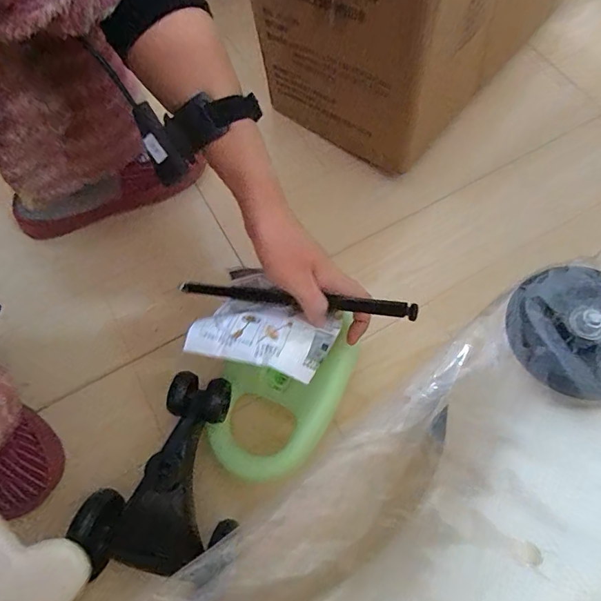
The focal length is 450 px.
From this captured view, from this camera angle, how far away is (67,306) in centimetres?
59.5

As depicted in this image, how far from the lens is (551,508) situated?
22.8 centimetres

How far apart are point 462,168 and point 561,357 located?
0.443 metres

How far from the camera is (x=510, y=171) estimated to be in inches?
25.71

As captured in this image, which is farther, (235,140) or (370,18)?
(370,18)

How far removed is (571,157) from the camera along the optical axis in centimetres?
65.8

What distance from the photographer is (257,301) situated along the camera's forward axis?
447mm

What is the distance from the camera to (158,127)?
1.264ft

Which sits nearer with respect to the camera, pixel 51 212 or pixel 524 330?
pixel 524 330

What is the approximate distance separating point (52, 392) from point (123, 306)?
0.132 meters

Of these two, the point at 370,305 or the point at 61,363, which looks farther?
the point at 61,363

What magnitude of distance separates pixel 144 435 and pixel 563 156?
68.8 cm

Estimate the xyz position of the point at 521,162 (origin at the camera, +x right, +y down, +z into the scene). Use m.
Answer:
(0.323, -0.202, 0.657)

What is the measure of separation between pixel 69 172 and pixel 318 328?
0.372 metres

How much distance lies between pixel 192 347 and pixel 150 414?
17.1 centimetres

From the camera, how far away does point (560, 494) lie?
23.0cm

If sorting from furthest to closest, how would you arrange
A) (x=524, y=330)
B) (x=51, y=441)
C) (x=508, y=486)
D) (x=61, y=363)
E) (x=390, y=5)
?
(x=61, y=363), (x=51, y=441), (x=390, y=5), (x=524, y=330), (x=508, y=486)

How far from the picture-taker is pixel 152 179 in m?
0.589

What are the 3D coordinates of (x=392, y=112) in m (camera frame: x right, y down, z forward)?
(0.112, -0.229, 0.547)

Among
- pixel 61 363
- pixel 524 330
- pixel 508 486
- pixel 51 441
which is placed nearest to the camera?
pixel 508 486

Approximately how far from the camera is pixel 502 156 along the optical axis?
653mm

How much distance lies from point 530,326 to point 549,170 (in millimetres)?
494

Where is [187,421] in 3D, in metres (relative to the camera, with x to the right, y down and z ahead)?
(-0.117, 0.125, 0.464)
